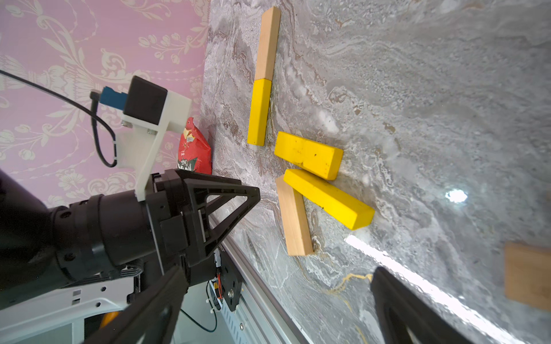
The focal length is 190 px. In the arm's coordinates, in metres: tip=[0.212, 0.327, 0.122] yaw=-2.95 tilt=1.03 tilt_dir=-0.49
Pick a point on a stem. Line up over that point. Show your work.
Stem: at (261, 113)
Spot straight below the gripper: (380, 242)
Offset right in the image ≈ -0.153 m
Offset up in the image ≈ 0.146 m
Image right, in the arm's axes = (cos(yaw), sin(yaw)) = (cos(-2.95), sin(-2.95)) = (-0.982, -0.190)
Image up, in the arm's axes = (-sin(yaw), cos(yaw)) = (0.190, -0.982)
Move = offset right · image right + offset up · image up = -0.153 · (-0.982, -0.190) + 0.146 · (0.190, -0.982) = (0.178, -0.114) m
New position = tip + move = (0.212, 0.327) + (0.178, -0.114) = (0.390, 0.213) m
Distance to move = √(0.178² + (-0.114)²) = 0.211 m
Lined up to begin with (within 0.02 m)? 0.211 ≥ 0.02, so no
